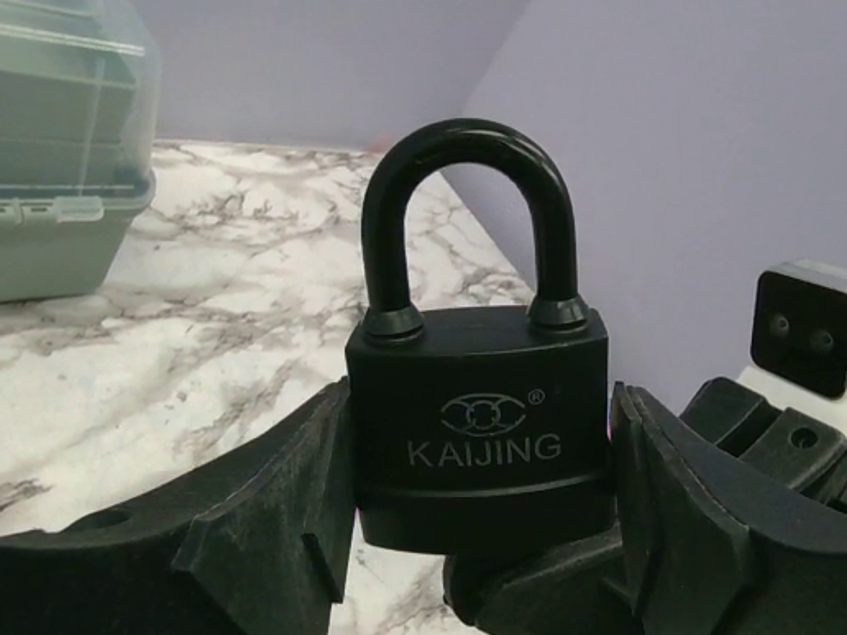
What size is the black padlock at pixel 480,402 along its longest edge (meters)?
0.084 m
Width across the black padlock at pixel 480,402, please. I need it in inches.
2.0 in
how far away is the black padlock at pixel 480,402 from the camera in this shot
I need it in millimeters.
123 mm
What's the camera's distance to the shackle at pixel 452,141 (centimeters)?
11.4 cm
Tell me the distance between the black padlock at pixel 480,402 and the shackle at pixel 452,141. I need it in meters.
0.048 m
